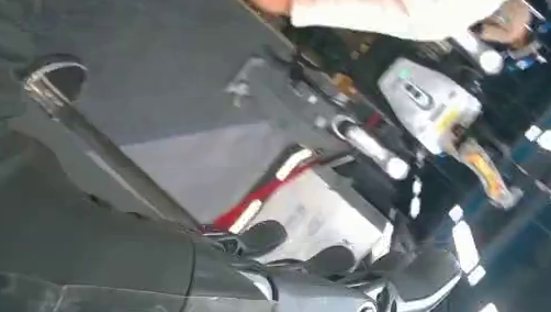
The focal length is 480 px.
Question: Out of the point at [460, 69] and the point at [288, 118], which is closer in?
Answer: The point at [460, 69] sits closer.

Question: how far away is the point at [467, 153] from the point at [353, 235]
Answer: About 5.90 metres.

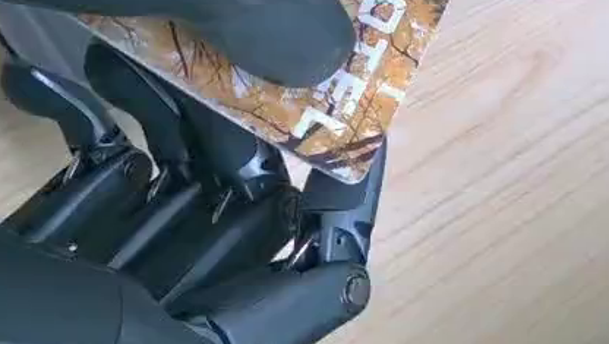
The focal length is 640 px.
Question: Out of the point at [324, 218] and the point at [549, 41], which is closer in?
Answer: The point at [324, 218] sits closer.

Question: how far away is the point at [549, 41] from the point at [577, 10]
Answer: About 0.02 metres.

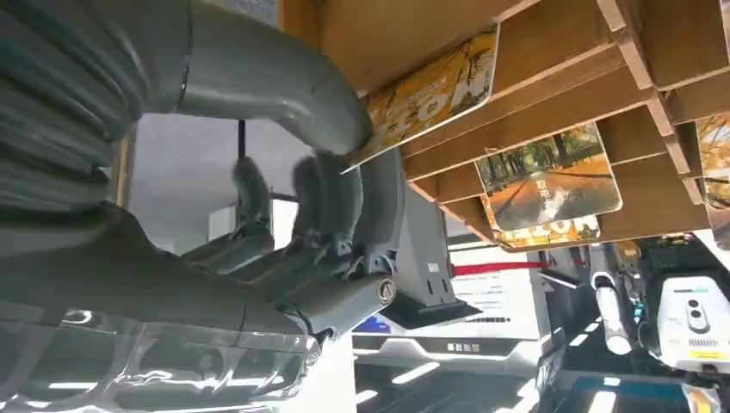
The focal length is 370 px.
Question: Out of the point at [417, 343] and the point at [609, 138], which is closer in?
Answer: The point at [609, 138] sits closer.

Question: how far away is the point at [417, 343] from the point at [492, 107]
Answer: About 8.41 metres.

